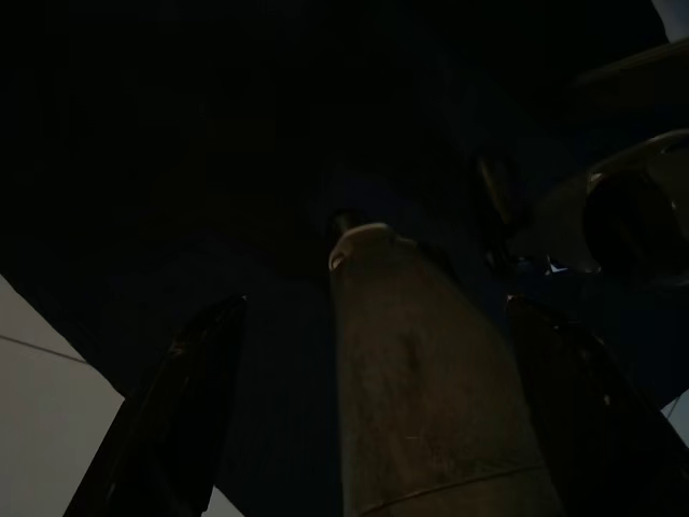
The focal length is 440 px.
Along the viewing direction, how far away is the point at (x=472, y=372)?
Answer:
12.5 cm
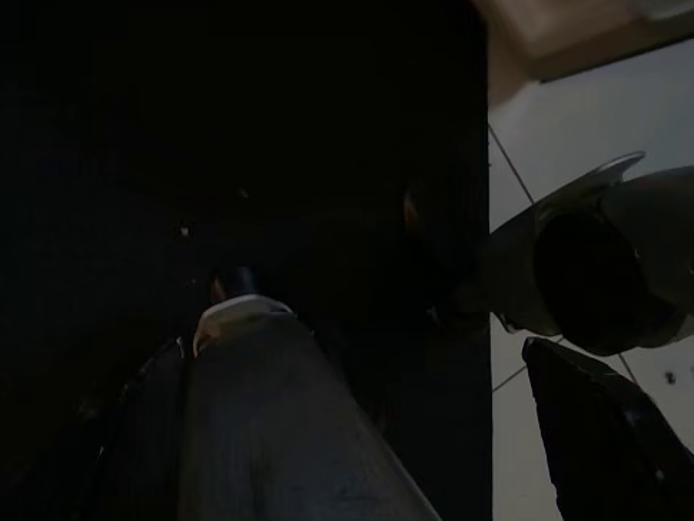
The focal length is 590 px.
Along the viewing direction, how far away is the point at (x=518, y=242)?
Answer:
40.4 cm
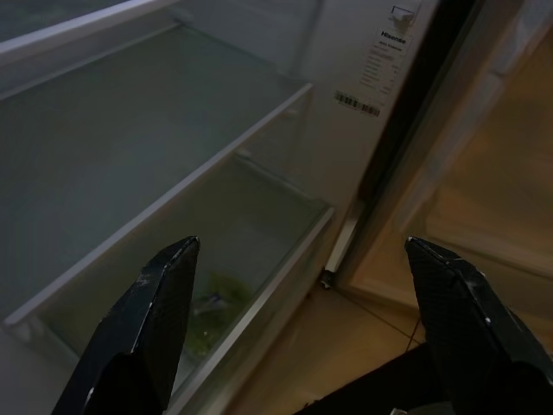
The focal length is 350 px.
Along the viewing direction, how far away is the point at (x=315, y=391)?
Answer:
78.3 cm
